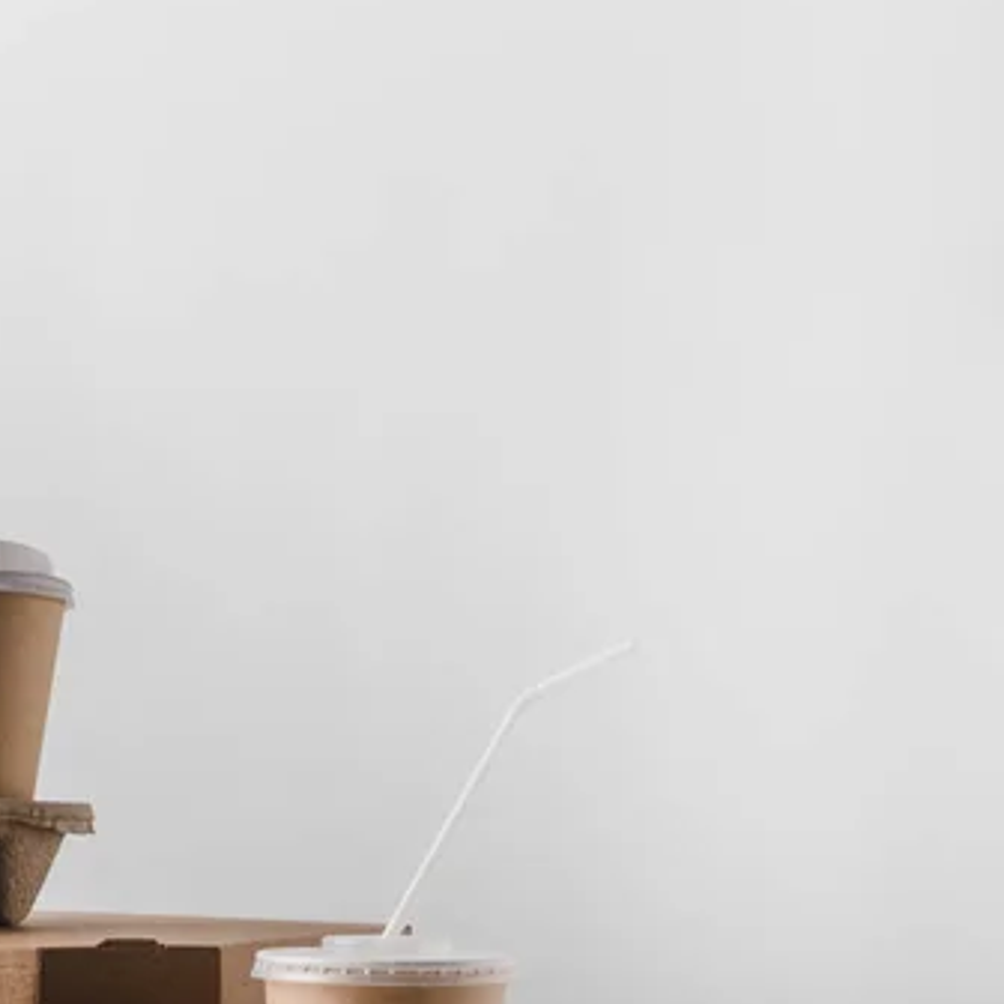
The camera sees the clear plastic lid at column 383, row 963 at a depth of 1.2 m.
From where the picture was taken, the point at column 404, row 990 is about 1.2 m away.
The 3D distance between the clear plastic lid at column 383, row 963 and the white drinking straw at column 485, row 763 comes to 0.1 m.
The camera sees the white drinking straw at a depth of 1.3 m.
